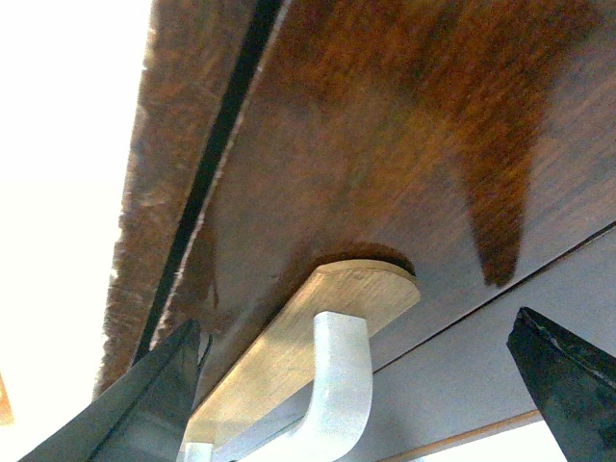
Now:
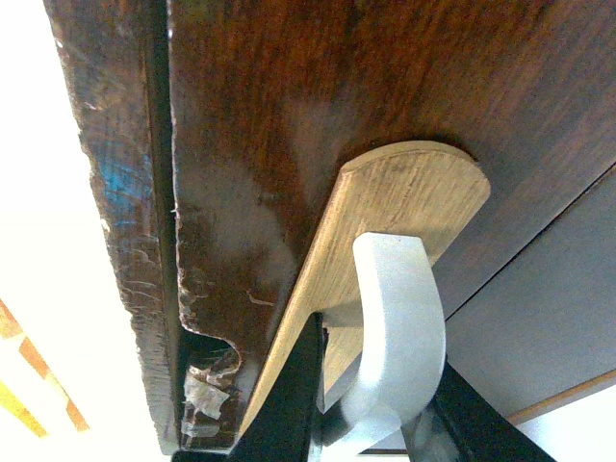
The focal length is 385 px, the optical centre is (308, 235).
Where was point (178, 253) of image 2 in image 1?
[170, 300]
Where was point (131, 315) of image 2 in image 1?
[107, 338]
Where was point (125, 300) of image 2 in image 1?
[107, 327]
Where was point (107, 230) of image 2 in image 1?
[114, 277]
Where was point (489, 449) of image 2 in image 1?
on the gripper
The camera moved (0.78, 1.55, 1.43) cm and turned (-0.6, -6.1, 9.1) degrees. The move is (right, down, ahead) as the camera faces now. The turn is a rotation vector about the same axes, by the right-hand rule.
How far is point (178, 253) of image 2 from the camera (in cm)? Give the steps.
Match in image 1: (170, 300)
Lens distortion: small
With the camera's turn undone = (170, 300) rotated by (0.6, 6.1, -9.1) degrees = (226, 311)
Parallax in y = 311 - 253 = 58 px
Pixels from centre = 311 - 235 = 76 px
Depth = (focal length · move down - pixels from centre · move ahead) / parallax = (385 · 1.55 - 76 · 1.43) / 58 = (596.75 - 108.68) / 58 = 488.07 / 58 = 8.4 cm
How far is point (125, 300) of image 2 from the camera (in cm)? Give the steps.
Match in image 1: (107, 327)
Lens distortion: small
With the camera's turn undone = (107, 327) rotated by (0.6, 6.1, -9.1) degrees = (172, 345)
Parallax in x = 172 - 125 = 47 px
Pixels from centre = 172 - 308 = -136 px
Depth = (focal length · move right - pixels from centre · move ahead) / parallax = (385 · 0.78 - (-136) · 1.43) / 47 = (300.3 - (-194.48)) / 47 = 494.78 / 47 = 10.5 cm
